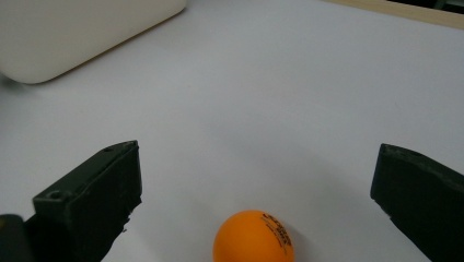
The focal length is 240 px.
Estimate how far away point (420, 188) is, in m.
0.071
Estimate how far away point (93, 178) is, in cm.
6.5
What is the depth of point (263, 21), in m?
0.308
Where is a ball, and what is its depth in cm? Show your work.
Location: (253, 238)
Edge pixels: (216, 235), (289, 235)
Apparent size = 289 - 216 = 73 px
True size ~ 3.5 cm
Distance from the camera = focal length * true size / apparent size = 240 * 3.5 / 73 = 11.5 cm
